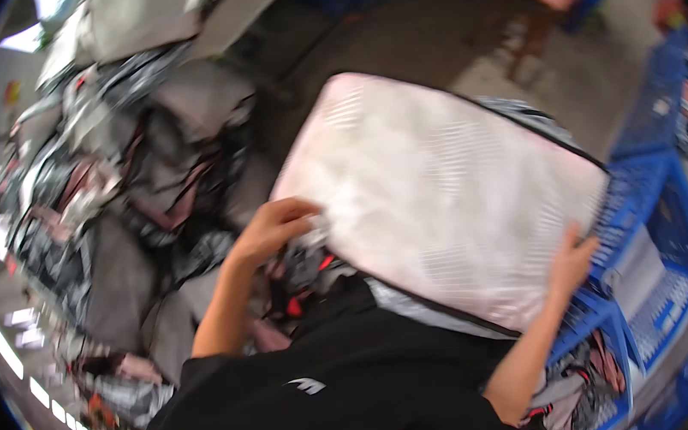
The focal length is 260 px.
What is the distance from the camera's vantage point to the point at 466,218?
37.3 centimetres

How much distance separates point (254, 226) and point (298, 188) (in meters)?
0.118

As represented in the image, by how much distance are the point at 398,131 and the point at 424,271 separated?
0.229 m

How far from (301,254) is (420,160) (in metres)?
0.782

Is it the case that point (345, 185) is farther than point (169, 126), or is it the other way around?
point (169, 126)

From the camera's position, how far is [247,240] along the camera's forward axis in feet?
1.238

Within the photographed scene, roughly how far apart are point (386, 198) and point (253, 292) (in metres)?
0.812

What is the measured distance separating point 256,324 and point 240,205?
0.475 m

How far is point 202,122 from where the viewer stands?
2.057ft

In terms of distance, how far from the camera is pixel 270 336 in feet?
3.002

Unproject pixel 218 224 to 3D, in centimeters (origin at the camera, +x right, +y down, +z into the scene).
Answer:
(-44.9, 3.8, 86.3)

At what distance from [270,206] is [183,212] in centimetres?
54.8

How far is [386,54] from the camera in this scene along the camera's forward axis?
101.9cm

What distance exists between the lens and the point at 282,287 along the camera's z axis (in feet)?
3.445

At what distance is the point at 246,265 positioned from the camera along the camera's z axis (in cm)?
37.5

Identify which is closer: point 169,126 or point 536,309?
point 536,309

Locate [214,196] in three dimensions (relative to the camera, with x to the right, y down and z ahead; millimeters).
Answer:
(-485, -65, 894)

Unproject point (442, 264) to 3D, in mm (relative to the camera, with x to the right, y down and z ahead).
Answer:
(149, 77, 377)

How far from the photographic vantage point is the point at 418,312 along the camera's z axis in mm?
388

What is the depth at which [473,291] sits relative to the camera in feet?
1.215

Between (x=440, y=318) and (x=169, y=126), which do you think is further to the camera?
(x=169, y=126)
